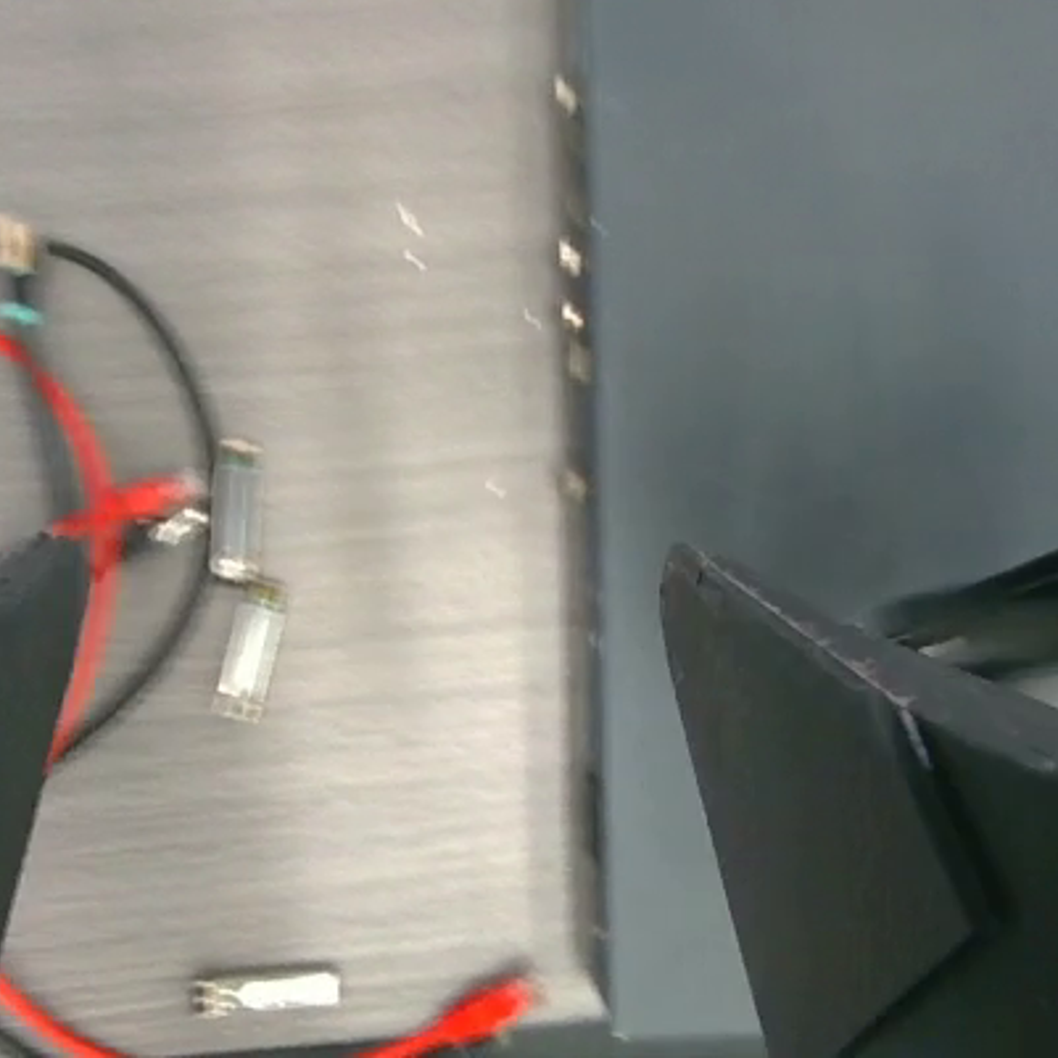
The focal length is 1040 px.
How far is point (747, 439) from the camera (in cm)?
39.3
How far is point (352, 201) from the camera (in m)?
0.44
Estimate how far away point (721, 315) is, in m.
0.40
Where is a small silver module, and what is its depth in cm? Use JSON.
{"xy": [299, 985], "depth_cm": 41.2}
